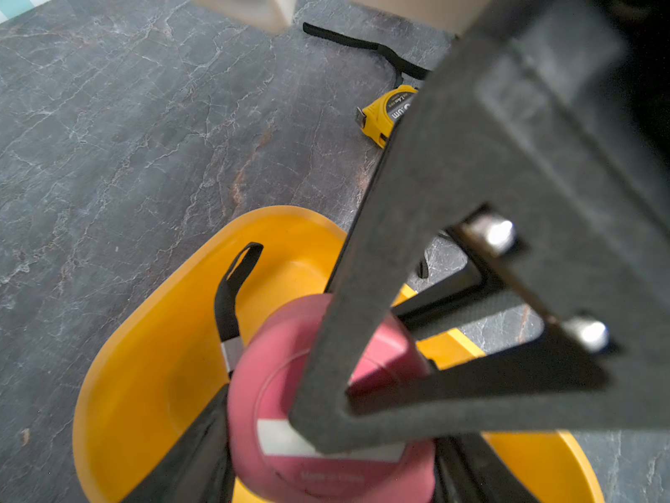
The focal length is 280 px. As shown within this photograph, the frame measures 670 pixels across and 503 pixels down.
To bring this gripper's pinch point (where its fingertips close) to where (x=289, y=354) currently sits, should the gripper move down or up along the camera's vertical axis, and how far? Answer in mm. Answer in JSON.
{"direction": "up", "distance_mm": 22}

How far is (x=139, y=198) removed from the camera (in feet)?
0.76

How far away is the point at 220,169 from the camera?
24.6cm

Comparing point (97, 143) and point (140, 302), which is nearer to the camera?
point (140, 302)

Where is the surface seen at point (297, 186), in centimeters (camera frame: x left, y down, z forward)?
(3.3, -5.5, 24.9)

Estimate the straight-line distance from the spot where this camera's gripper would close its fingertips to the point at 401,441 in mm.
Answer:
37

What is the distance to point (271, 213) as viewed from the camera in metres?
0.17

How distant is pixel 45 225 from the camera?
21.6cm

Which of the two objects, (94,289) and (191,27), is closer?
(94,289)

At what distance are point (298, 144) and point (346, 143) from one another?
4.6 centimetres

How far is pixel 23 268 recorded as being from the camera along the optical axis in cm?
20.5

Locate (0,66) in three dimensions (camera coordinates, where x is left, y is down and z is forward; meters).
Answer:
(0.317, -0.164, 0.253)

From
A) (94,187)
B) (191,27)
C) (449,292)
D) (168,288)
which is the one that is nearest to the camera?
(449,292)

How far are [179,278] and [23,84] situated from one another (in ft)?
0.92

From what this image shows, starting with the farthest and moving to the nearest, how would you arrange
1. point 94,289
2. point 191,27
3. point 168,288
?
1. point 191,27
2. point 94,289
3. point 168,288

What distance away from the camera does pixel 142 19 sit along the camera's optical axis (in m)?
0.29

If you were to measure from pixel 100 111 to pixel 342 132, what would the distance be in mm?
225

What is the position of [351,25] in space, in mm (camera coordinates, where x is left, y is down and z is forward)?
(-19, -244, 318)

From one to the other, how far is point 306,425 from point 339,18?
1.260ft

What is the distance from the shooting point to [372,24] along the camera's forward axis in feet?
1.05

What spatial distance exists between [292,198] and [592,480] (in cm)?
24.3

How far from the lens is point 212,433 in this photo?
0.08m

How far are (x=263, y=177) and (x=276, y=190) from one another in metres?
0.02

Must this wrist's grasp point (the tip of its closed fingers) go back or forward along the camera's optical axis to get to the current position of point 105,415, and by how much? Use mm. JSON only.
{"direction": "forward", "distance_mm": 37}

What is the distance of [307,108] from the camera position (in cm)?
27.6

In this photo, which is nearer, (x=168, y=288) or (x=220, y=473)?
(x=220, y=473)

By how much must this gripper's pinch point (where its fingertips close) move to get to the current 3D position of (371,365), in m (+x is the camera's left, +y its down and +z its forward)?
(-0.011, -0.022, -0.027)
